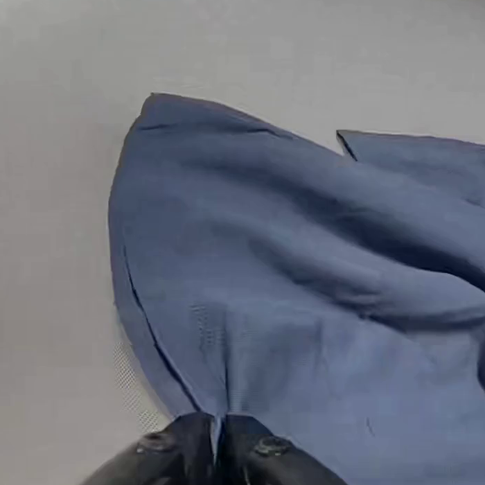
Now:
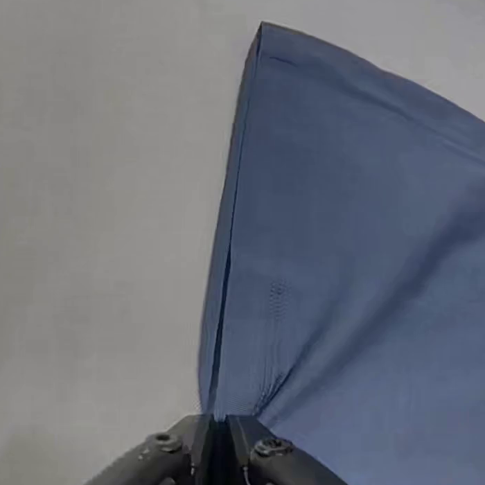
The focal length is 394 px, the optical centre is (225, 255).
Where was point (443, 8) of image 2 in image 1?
[411, 27]
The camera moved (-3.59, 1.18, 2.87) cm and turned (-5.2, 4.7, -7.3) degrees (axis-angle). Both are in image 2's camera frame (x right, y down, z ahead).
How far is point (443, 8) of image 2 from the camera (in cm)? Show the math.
Same point in image 1: (411, 27)
Lens distortion: too large to triangulate
Depth: about 42.9 cm
